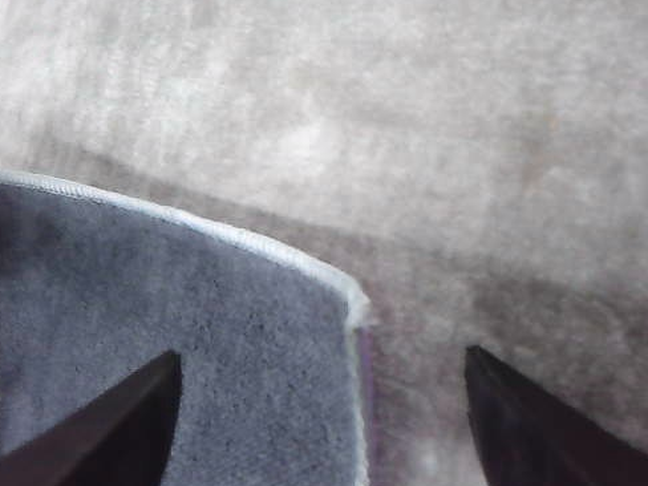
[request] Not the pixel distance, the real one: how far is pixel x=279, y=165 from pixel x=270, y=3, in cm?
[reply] 5
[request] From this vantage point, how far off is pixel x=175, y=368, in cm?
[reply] 12
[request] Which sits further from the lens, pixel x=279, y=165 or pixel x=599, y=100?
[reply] pixel x=279, y=165
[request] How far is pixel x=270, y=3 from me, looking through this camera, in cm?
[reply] 19
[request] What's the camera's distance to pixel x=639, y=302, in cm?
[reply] 11
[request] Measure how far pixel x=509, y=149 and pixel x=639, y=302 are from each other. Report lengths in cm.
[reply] 4
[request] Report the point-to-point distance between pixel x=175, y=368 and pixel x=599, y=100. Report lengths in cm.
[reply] 10
